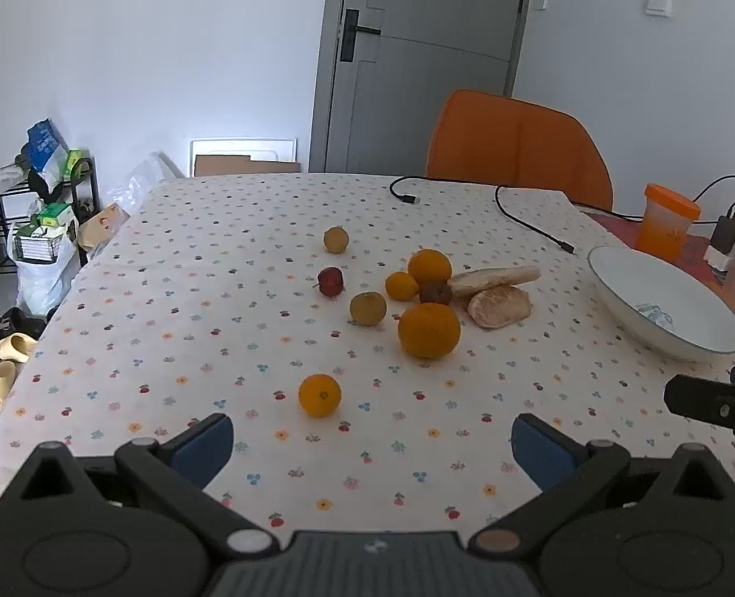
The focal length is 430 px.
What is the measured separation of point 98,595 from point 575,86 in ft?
5.530

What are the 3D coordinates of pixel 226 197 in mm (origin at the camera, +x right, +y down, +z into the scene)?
(-180, -129, 512)

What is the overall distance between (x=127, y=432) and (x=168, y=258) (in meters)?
0.208

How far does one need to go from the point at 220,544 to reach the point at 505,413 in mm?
228

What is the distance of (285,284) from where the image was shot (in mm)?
356

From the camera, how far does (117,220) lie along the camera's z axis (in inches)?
60.05

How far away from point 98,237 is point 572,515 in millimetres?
1832

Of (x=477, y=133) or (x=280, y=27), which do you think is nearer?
(x=477, y=133)

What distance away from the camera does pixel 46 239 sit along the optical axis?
1224 mm

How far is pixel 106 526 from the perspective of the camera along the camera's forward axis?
53 millimetres

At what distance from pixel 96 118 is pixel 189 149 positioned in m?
0.468

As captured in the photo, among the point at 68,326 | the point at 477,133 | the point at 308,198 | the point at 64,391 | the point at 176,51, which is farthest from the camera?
the point at 176,51

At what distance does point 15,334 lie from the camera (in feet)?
3.728

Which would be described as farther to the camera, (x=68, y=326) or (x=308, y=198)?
(x=308, y=198)

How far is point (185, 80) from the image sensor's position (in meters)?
1.449

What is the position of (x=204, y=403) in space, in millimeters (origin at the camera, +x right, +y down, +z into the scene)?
(-98, 62, 235)

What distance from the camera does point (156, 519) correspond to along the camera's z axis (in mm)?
58

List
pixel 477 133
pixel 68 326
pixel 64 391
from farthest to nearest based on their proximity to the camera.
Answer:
1. pixel 477 133
2. pixel 68 326
3. pixel 64 391

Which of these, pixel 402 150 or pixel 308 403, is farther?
pixel 402 150

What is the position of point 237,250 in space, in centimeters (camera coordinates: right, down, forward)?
(-12.5, -4.7, 39.6)

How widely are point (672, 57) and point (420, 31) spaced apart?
102.1 centimetres

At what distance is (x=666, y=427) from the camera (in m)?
0.252

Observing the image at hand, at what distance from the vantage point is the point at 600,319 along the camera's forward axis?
0.370 m
